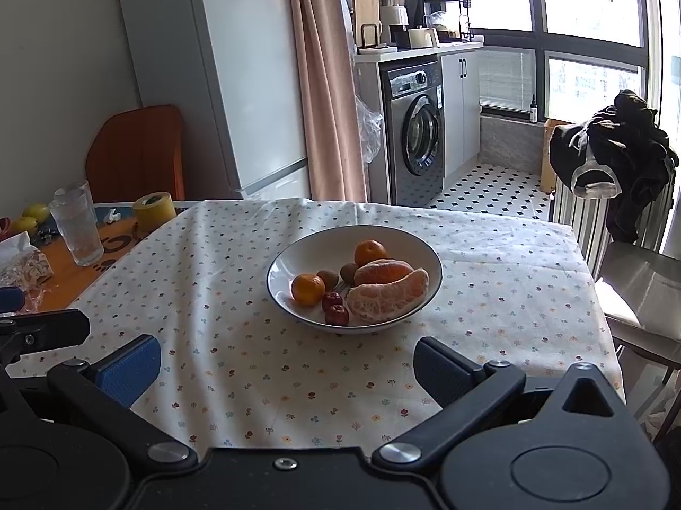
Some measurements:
Please, the length of the large peeled citrus segment seen at column 378, row 304, in meters? A rough figure will do. Reply in plain English. Answer: Around 0.09 m, longest side.
Which is the more distant of the white bowl and the large peeled citrus segment seen at column 378, row 304? Reply in plain English. Answer: I'd go with the white bowl.
How much distance lies between the cloth seen at column 248, row 375 and the white bowl seen at column 327, row 249, point to point, in meters? A rough figure will do. Reply in plain English. Answer: That's roughly 0.21 m.
